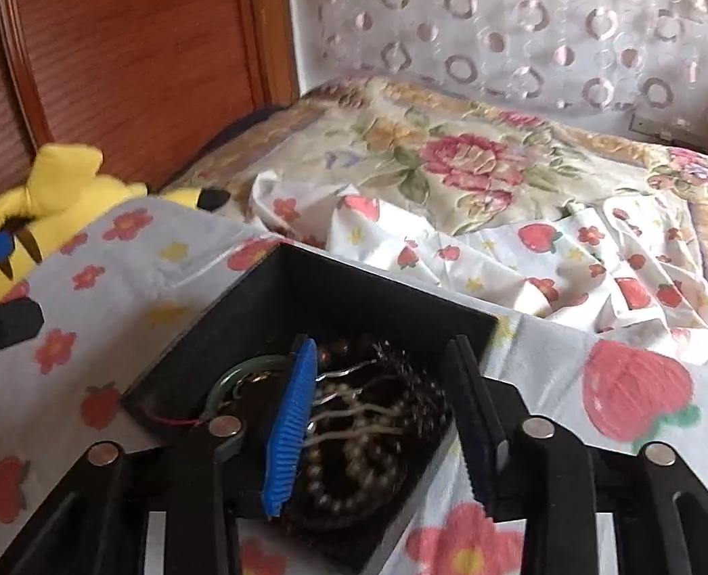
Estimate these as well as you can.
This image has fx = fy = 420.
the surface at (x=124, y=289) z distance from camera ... 30.2 centimeters
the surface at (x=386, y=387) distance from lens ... 20.0 centimeters
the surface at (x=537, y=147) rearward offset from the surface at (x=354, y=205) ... 30.9 centimeters
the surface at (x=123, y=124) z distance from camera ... 81.3 centimeters
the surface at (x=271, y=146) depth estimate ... 95.8 centimeters
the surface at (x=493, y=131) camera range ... 103.3 centimeters
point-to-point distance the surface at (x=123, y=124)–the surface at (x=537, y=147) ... 103.0 centimeters
